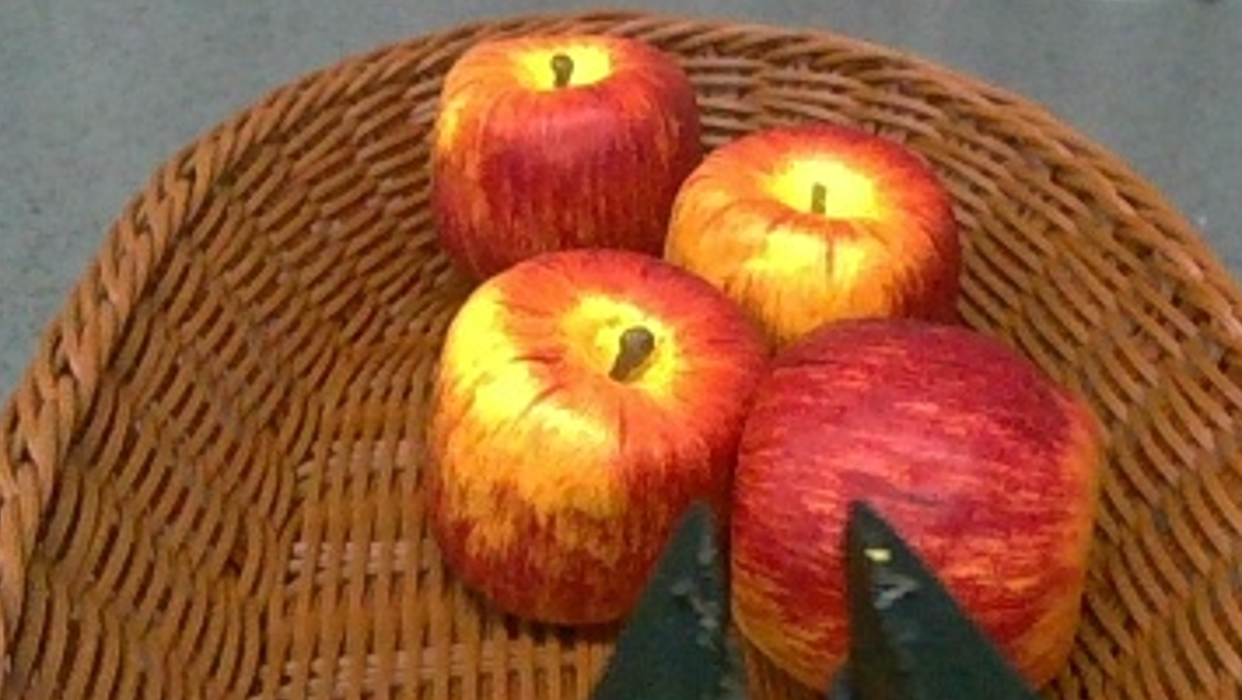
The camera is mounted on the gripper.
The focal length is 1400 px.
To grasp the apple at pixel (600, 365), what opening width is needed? 0.06 m.
